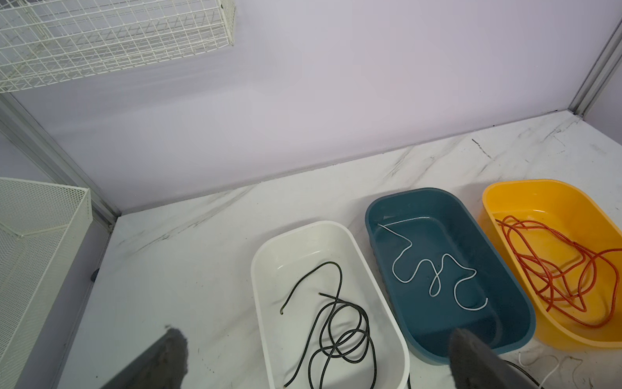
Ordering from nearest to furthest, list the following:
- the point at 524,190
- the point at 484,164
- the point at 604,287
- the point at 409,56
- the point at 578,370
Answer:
1. the point at 578,370
2. the point at 604,287
3. the point at 524,190
4. the point at 409,56
5. the point at 484,164

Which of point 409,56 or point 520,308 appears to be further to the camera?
point 409,56

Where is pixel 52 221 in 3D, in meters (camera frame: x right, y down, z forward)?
(-0.367, 0.036, 0.388)

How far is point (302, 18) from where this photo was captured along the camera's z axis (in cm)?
44.1

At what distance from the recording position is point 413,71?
0.54 metres

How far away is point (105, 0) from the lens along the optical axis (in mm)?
369

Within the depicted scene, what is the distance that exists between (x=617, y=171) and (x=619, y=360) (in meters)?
0.38

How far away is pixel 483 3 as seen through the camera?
47.3 cm

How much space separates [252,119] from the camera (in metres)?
0.55

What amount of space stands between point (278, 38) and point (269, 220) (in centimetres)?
31.1

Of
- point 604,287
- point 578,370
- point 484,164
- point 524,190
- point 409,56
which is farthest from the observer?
point 484,164

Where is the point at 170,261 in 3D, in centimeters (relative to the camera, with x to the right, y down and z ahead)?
(-26.2, 11.8, 50.3)

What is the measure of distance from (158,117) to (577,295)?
28.95 inches

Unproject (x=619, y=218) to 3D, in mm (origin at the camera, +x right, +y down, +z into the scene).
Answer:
(541, 39, 441)

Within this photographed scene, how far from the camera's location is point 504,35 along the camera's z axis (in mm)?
519

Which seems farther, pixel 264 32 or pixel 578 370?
pixel 264 32

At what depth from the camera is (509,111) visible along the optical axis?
2.147 ft

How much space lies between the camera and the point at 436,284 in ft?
1.33

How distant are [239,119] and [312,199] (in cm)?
21.2

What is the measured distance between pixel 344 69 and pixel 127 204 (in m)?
0.56

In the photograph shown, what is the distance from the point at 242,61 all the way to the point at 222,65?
0.04 m

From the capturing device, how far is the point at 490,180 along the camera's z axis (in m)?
0.53

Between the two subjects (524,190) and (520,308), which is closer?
(520,308)
